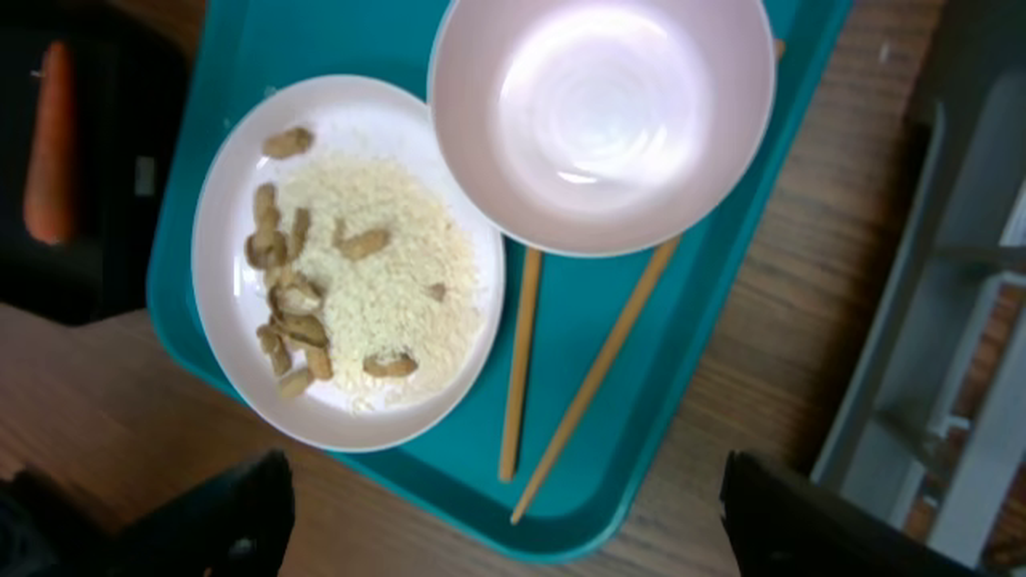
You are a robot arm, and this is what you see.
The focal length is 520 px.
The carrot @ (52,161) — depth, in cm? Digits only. 32.4
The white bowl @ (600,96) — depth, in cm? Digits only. 22.7
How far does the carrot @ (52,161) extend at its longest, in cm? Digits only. 12.7
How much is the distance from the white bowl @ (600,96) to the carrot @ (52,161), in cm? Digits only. 34.1
